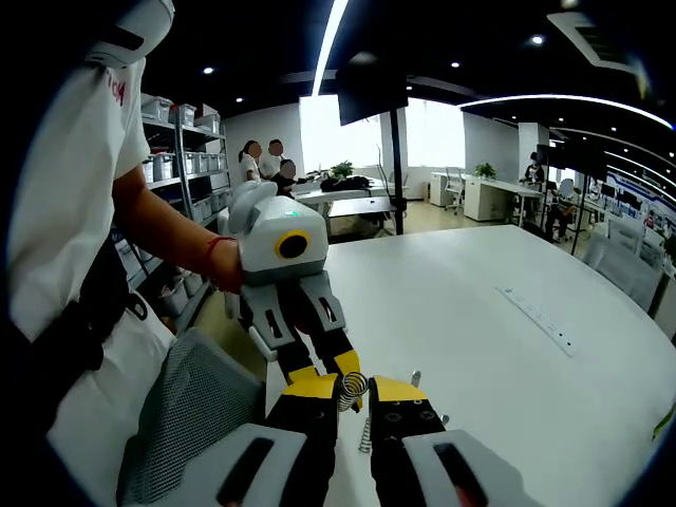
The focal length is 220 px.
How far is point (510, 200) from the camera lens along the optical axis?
3.367m

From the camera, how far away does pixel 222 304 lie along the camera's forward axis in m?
1.809

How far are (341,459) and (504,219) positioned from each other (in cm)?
473.3

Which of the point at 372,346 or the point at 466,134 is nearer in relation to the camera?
the point at 372,346

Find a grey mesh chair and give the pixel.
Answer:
(202, 413)

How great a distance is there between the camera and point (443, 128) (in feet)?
13.461

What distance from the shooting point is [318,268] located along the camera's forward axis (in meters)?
0.194

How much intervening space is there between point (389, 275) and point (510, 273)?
0.396 m

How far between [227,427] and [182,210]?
2159mm

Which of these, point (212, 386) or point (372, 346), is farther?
point (372, 346)

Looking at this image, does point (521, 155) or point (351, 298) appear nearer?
point (351, 298)

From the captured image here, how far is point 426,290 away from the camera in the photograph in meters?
0.530

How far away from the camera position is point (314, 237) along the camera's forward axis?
6.46 inches

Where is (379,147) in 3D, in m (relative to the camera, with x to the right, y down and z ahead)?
(0.655, -2.520, 4.081)

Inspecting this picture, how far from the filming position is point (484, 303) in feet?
1.514

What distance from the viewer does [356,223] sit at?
10.299 feet

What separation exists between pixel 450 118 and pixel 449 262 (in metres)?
5.314

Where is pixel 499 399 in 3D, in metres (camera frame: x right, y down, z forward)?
(0.236, 0.202, 0.247)
